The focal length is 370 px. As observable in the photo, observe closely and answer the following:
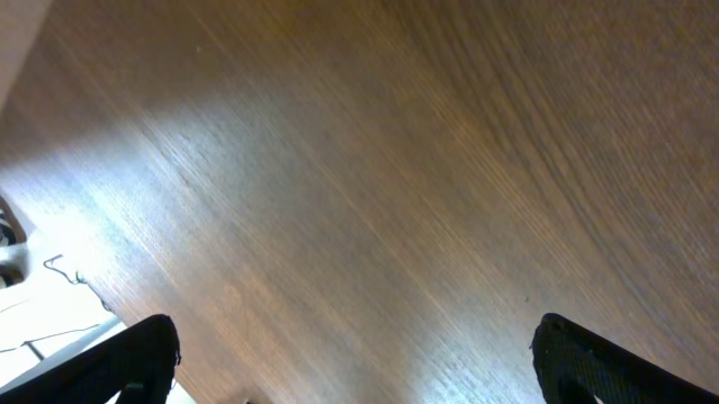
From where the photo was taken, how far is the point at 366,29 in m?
0.221

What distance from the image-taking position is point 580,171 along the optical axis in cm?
21.2

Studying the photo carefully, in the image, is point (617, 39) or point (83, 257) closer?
point (617, 39)

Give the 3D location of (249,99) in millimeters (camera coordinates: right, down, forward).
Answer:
(-77, -72, 255)

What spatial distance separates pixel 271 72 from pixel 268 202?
92mm

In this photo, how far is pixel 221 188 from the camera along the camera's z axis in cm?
28.3

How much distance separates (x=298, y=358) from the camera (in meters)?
0.313

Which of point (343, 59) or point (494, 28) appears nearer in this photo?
point (494, 28)

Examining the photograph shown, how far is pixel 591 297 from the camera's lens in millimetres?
231

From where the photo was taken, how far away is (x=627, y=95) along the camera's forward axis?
19.5 centimetres

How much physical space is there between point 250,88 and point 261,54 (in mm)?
24

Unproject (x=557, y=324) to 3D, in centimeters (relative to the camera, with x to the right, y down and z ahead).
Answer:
(4.7, 2.9, 8.5)

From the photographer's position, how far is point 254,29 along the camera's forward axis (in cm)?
24.0

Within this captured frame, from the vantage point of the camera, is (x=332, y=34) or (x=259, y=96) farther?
(x=259, y=96)

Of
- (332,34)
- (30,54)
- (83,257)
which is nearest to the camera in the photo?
(332,34)

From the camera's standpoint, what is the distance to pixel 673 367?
23.0 centimetres

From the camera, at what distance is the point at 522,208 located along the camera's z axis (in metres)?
0.227

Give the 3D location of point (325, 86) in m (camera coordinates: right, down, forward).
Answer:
(-0.022, -0.075, 0.238)

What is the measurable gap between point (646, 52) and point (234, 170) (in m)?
0.264

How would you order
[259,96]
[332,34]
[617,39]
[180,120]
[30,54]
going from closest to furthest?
1. [617,39]
2. [332,34]
3. [259,96]
4. [180,120]
5. [30,54]

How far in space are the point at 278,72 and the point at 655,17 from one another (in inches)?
8.38

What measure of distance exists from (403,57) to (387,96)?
2.4cm

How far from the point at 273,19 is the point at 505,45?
0.472ft
